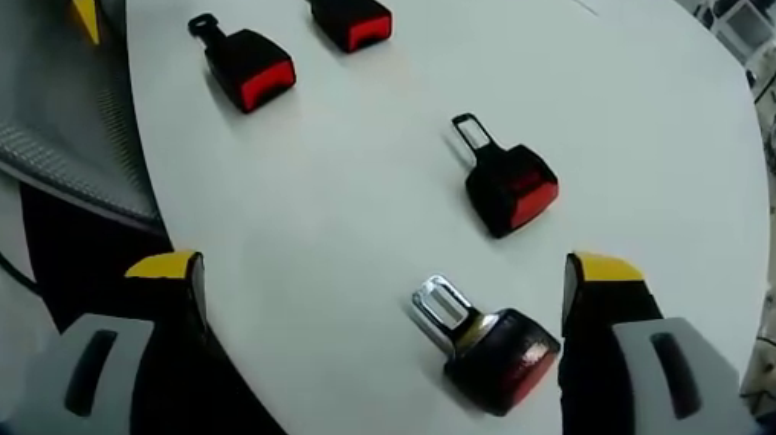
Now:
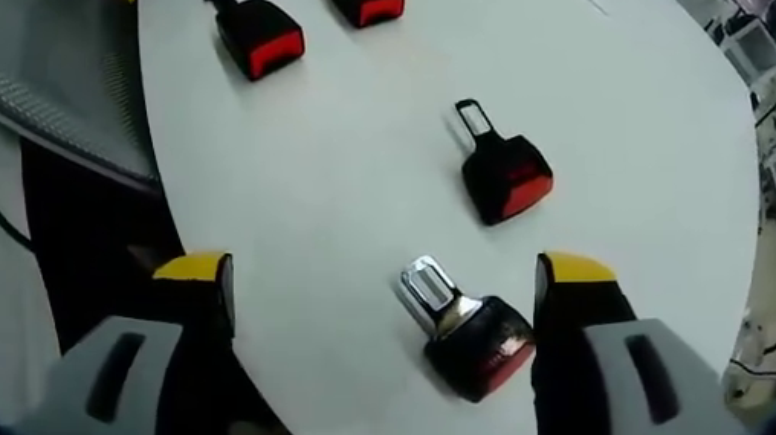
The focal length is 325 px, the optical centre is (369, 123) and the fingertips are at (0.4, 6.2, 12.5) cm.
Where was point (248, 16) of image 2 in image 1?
[237, 48]
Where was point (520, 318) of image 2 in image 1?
[539, 328]
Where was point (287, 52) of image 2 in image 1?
[279, 82]
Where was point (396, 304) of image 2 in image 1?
[410, 326]
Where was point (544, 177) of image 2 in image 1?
[549, 185]
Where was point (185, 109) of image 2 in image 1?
[181, 146]
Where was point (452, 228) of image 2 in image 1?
[460, 243]
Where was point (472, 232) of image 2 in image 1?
[481, 246]
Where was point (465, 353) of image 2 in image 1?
[486, 368]
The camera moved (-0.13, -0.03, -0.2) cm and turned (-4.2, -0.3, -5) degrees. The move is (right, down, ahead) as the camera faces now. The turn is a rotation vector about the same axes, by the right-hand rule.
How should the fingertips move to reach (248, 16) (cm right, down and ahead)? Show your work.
Match in image 1: (237, 48)
Lens distortion: small
Without the rotation = (237, 48) rotated by (4.2, 0.3, 5) degrees = (244, 11)
Shift in y = 11 − 16 = -5 px, too small to triangulate
Depth ≈ 23.4 cm
Right of the camera ≈ -9.6 cm
Down from the camera ≈ -8.5 cm
Offset = (right, down, depth) − fingertips = (-9.6, -8.5, 23.4) − (0.4, 6.2, 12.5) = (-10.0, -14.7, 10.9) cm
Is that point where the fingertips would close? no
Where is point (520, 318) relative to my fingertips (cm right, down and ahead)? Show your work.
Match in image 1: (539, 328)
Lens distortion: too large to triangulate
Depth ≈ 13.4 cm
Right of the camera ≈ 7.9 cm
Down from the camera ≈ 10.2 cm
Offset = (right, down, depth) − fingertips = (7.9, 10.2, 13.4) − (0.4, 6.2, 12.5) = (7.5, 4.0, 0.9) cm
Is that point where the fingertips would close? no
